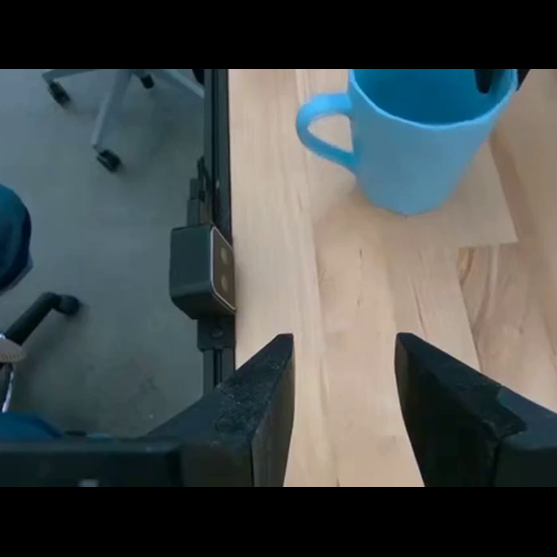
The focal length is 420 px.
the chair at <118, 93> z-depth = 132.8 cm
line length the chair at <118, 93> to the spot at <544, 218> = 135.9 cm
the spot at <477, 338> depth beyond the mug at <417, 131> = 5.1 cm
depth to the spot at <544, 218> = 27.3 cm
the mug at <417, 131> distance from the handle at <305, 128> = 6.3 cm
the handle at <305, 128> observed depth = 23.4 cm
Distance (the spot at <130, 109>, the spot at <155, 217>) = 43.8 cm
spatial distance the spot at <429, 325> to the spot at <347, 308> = 5.3 cm
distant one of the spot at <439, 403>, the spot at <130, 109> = the spot at <130, 109>
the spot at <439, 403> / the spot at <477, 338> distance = 20.0 cm
